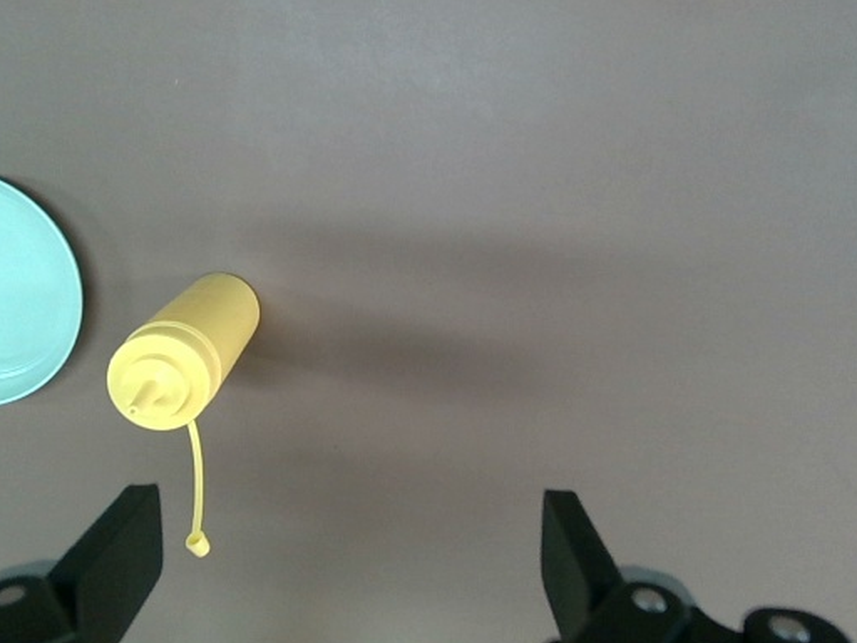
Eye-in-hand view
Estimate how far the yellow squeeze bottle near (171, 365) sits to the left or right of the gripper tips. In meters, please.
0.122 meters left.
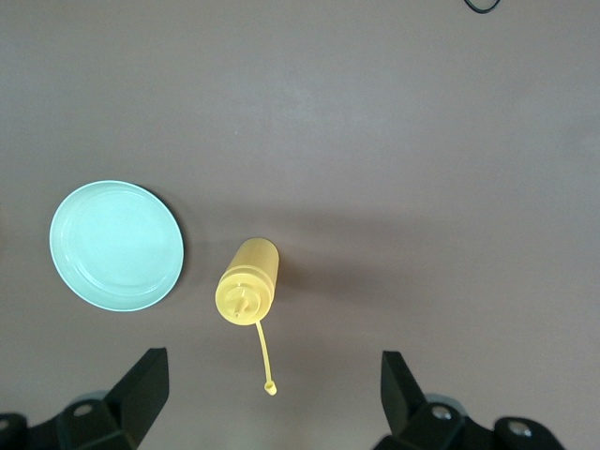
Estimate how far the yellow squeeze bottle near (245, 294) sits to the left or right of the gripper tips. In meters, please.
0.048 meters left.
